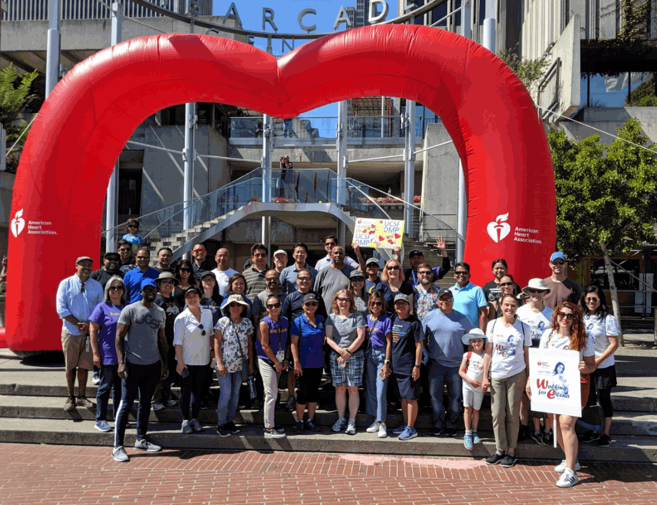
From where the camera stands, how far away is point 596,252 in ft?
52.1

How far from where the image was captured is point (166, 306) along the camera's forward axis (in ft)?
22.5

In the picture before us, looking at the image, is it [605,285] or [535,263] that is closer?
[535,263]

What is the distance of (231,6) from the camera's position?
2012 cm

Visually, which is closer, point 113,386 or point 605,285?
point 113,386

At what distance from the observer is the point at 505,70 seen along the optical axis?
806 centimetres

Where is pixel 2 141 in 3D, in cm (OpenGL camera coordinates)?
(-493, 168, -859)

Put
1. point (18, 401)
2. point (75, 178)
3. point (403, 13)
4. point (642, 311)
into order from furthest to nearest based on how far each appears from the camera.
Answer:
point (642, 311) > point (403, 13) > point (75, 178) > point (18, 401)

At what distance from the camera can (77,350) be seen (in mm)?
7164

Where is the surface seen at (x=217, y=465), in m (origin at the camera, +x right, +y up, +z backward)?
(-1.16, -2.22, -5.91)

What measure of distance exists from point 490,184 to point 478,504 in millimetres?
4365

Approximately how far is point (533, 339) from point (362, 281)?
6.76 feet

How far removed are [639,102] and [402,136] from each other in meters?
9.50

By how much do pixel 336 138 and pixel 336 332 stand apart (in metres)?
18.1

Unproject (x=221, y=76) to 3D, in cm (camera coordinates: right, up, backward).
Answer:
(-161, 264, -854)

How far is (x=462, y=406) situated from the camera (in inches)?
263

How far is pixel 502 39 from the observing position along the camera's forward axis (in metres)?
33.9

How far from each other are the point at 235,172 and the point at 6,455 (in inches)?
948

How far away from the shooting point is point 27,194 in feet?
28.2

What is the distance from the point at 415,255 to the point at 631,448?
10.9 ft

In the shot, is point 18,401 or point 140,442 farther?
point 18,401

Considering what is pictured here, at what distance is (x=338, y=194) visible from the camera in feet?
55.8

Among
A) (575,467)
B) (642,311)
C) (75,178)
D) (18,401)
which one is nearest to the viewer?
(575,467)
